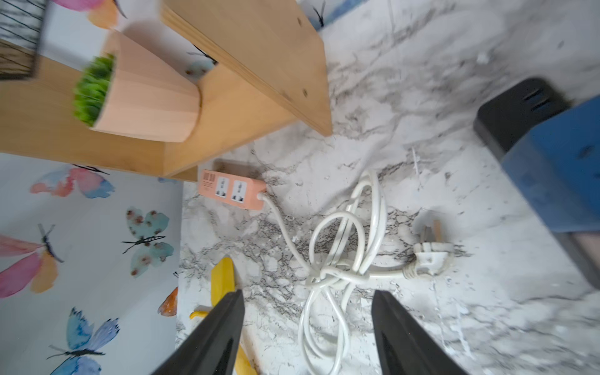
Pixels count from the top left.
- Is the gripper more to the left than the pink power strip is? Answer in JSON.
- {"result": false}
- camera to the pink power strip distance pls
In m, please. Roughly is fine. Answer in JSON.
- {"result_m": 0.36}
